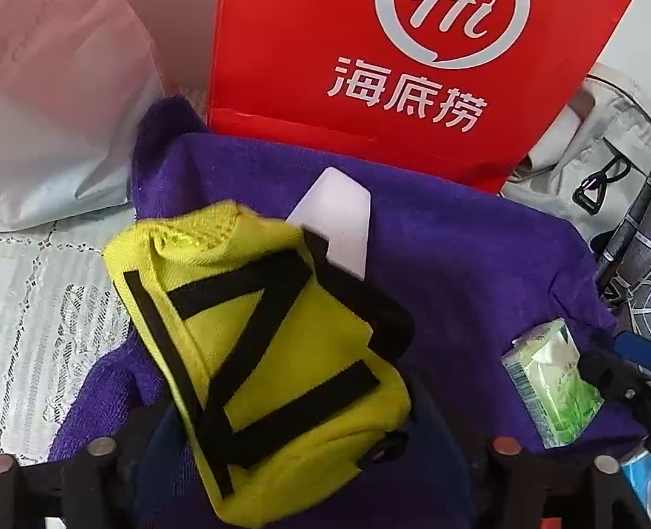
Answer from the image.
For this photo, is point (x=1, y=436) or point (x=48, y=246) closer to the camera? point (x=1, y=436)
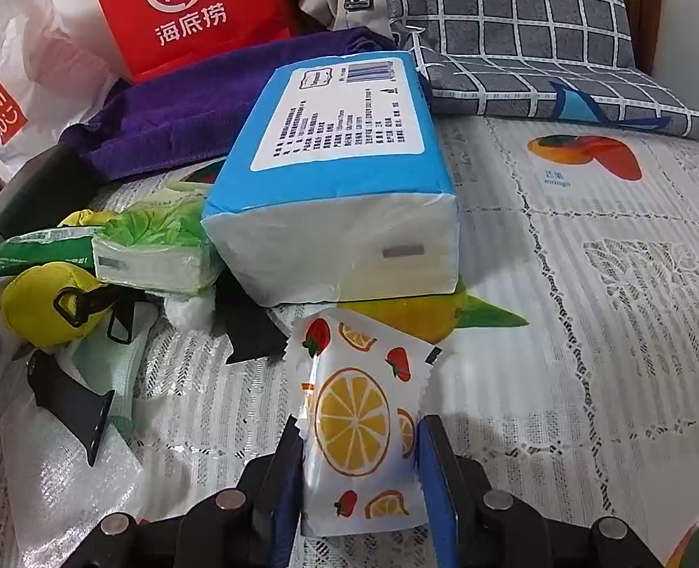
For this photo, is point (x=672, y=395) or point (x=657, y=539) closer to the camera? point (x=657, y=539)
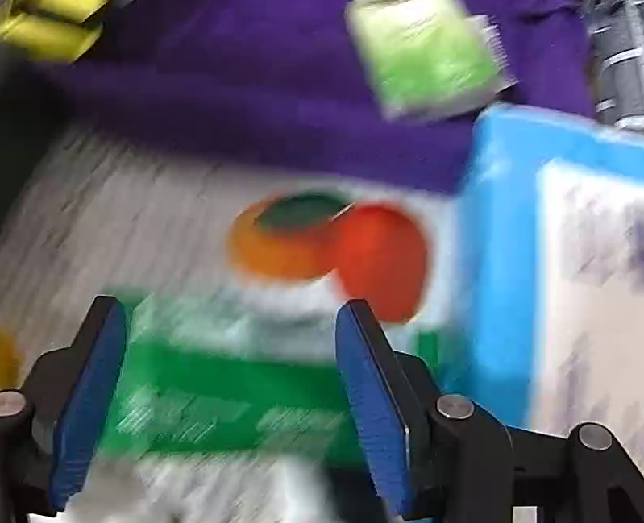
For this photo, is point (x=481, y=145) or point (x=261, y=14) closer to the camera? point (x=481, y=145)
